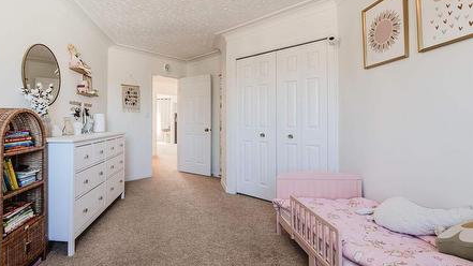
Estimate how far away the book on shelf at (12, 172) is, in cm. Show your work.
Endpoints: (7, 158), (15, 190)
Actual span ≈ 21.4 cm
Span in pixels = √((15 − 7)² + (190 − 158)²) = 33 px
Focal length ≈ 240 px
Distance = focal length × actual span ÷ span in pixels = 240 × 21.4 ÷ 33 = 155.6 cm
